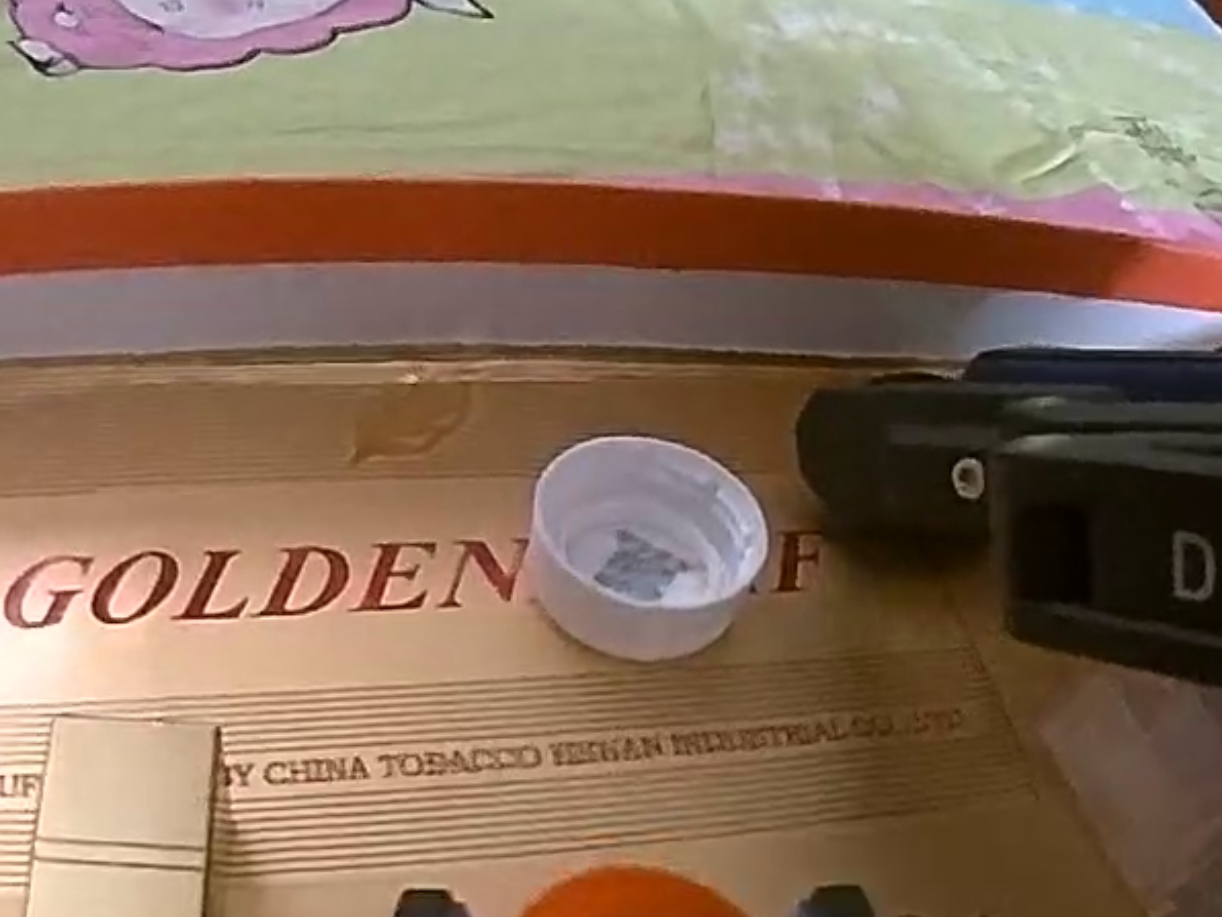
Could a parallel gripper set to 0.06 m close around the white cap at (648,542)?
yes

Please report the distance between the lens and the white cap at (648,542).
about 163 mm

